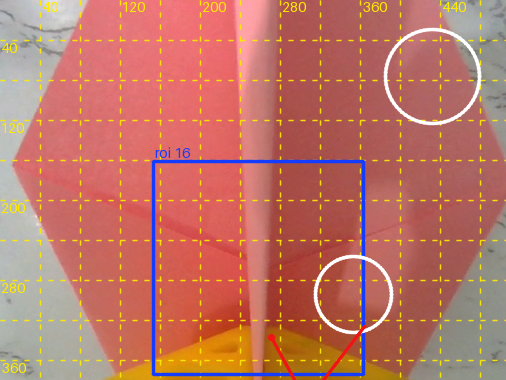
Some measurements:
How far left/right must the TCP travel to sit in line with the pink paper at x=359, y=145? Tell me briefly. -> Approximately 2.2 cm to the right.
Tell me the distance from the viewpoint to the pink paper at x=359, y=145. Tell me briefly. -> Depth: 8.9 cm.
